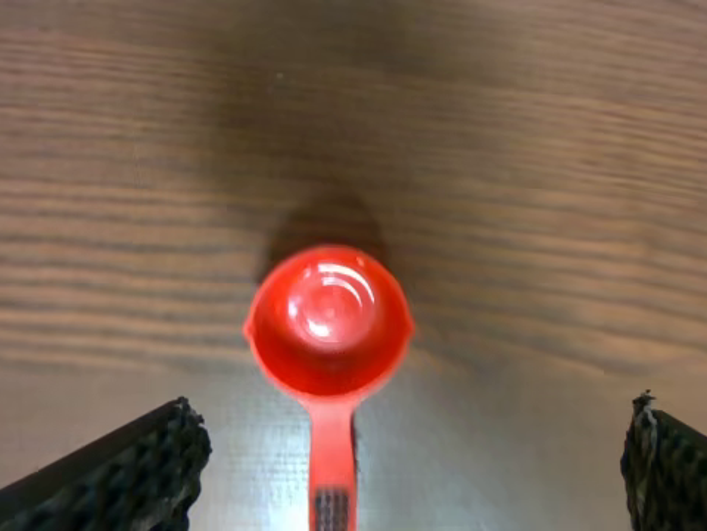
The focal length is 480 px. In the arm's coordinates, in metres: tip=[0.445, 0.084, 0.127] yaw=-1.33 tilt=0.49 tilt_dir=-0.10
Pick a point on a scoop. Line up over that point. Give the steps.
Scoop: at (329, 325)
Where the gripper would land: (368, 343)
Error right in the image ≈ -0.017 m
Error up in the image ≈ 0.008 m
Image right, in the arm's axes = (cos(yaw), sin(yaw)) = (cos(-1.33), sin(-1.33)) = (0.238, -0.971)
Image up, in the arm's axes = (-sin(yaw), cos(yaw)) = (0.971, 0.238)
Move = error right × image right + error up × image up = -0.017 × (0.238, -0.971) + 0.008 × (0.971, 0.238) = (0.004, 0.018) m
Target = tip + move = (0.445, 0.084) + (0.004, 0.018) = (0.449, 0.102) m
Length of the move = √(0.004² + 0.018²) = 0.018 m
Already lined up (within 0.02 m)? 0.018 < 0.02, so yes
